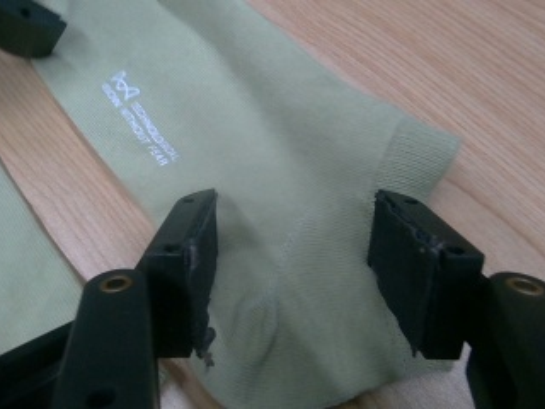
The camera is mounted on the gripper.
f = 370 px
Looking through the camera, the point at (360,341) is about 8.7 cm away.
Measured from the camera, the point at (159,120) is 11.1 cm away.
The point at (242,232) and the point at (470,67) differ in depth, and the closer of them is the point at (242,232).
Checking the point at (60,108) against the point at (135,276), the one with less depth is the point at (135,276).
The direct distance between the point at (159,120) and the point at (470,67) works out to 11.3 cm.
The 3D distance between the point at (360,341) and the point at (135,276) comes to 5.3 cm.
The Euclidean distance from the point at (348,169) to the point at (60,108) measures 10.2 cm.
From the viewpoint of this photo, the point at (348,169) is 10.0 cm away.
